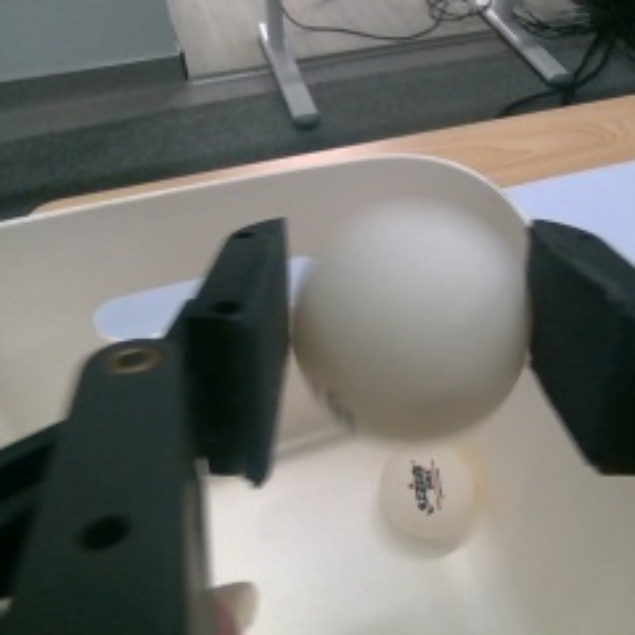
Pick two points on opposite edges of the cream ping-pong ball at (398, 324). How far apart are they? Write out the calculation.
Actual size: about 4.2 cm
Edges: (295, 324), (527, 324)
Apparent size = 527 - 295 = 232 px
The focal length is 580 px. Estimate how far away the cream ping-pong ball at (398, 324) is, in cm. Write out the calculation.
Distance = focal length * actual size / apparent size = 580 * 4.2 / 232 = 10.5 cm
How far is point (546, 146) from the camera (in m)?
0.47
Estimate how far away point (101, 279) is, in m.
0.18
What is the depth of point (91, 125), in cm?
150.4
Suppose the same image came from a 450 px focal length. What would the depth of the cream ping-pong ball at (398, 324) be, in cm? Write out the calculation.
Distance = focal length * actual size / apparent size = 450 * 4.2 / 232 = 8.1 cm
